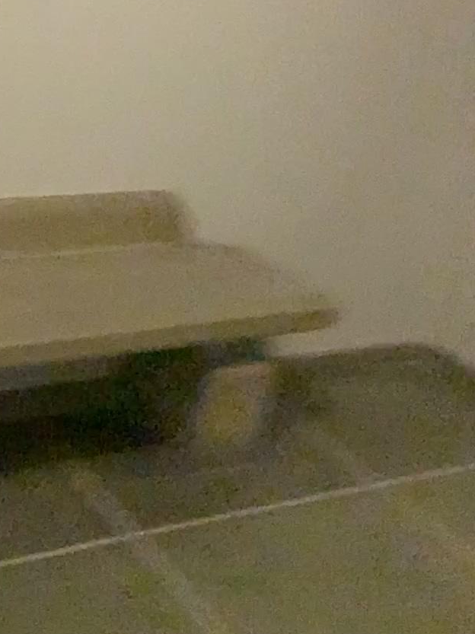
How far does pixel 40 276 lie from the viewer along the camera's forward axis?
2888mm

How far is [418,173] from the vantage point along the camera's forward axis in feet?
12.2

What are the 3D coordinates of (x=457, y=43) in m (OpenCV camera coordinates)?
(0.65, -0.80, 3.56)

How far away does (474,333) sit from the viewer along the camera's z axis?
3663 mm

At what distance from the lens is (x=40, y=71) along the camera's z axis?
9.65 feet

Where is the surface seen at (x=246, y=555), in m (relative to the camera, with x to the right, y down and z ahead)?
(0.02, 0.52, 2.73)

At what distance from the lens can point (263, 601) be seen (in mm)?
2574

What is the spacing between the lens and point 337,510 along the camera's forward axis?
9.74 ft

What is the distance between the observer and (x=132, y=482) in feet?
9.72

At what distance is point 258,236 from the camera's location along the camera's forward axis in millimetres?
3523

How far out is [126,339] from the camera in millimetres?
2701
